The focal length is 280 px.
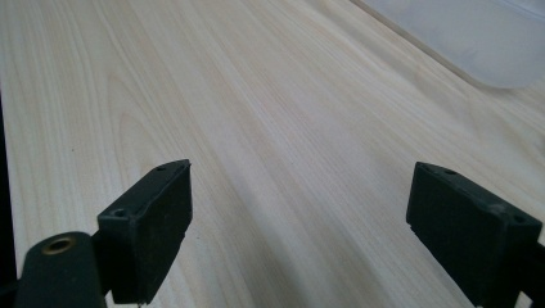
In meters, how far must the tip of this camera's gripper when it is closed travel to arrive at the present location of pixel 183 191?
0.045

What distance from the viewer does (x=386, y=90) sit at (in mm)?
177

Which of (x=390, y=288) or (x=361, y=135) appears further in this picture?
(x=361, y=135)

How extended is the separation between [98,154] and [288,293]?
133 mm

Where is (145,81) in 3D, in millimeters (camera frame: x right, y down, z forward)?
(-88, -51, 194)

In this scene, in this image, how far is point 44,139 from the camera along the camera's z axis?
17.3 cm

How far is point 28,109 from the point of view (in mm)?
186

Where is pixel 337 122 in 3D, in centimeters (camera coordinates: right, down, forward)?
(3.9, -1.9, 16.7)

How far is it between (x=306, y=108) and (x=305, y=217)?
0.070 metres

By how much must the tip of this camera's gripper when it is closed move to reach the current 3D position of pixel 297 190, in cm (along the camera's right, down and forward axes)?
(0.4, 1.3, 3.3)

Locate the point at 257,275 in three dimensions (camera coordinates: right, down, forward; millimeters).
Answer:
(-7, 55, 125)

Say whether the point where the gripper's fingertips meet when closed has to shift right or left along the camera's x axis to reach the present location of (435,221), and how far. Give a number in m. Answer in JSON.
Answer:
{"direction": "right", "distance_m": 0.040}

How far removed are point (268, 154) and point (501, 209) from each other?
109mm

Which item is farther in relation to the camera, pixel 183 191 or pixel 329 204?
pixel 329 204

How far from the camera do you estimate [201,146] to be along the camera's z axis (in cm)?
16.3

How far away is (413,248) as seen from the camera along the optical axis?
0.127 m

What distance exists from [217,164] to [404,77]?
0.433 feet

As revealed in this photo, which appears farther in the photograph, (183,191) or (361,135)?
(361,135)

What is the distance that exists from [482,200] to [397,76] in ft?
0.439

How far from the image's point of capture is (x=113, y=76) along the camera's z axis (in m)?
0.199

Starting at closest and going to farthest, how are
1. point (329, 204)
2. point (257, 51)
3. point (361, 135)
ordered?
point (329, 204) < point (361, 135) < point (257, 51)

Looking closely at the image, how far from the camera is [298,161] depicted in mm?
154

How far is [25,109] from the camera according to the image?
18.6 cm

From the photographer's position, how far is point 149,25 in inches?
8.95

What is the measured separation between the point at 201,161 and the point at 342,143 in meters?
0.081

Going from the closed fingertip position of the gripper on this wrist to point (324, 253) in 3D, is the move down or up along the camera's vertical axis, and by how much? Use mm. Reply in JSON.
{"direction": "down", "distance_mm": 39}

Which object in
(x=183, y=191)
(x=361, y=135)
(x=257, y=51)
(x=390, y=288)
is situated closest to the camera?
(x=183, y=191)
